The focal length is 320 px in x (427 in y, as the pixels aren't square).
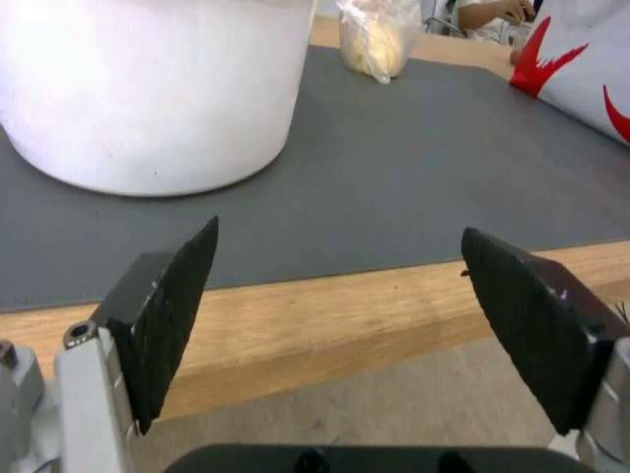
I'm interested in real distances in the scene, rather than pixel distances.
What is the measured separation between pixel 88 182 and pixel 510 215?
0.289m

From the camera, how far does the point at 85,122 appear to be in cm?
15.6

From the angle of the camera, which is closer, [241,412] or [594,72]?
[594,72]

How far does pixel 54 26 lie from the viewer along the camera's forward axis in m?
0.132

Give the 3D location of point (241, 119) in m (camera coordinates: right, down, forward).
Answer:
(-0.042, -0.051, 0.185)

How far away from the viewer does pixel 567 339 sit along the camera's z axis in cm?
8.0

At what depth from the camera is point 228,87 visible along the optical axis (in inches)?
6.64

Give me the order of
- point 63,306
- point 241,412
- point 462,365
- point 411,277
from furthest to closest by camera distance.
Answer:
point 462,365, point 241,412, point 411,277, point 63,306

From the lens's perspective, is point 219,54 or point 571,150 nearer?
point 219,54

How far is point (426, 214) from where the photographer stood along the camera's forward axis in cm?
22.6

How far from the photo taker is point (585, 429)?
0.258 feet

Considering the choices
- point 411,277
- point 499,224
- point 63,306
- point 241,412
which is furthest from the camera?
point 241,412

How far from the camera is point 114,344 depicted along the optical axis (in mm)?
76

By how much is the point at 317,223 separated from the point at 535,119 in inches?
16.31

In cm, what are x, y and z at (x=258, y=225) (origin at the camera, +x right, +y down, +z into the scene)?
(-3.2, -0.5, 18.7)

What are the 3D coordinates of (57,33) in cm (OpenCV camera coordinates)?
(-10.8, -6.5, 13.3)

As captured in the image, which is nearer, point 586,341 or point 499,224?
point 586,341

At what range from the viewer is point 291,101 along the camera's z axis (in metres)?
0.222

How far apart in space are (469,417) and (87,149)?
1.109m

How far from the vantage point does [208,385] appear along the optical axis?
0.129 metres

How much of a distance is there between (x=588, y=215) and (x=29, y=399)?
367mm

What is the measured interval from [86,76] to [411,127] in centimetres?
28.3

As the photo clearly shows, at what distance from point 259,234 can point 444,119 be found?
0.927ft
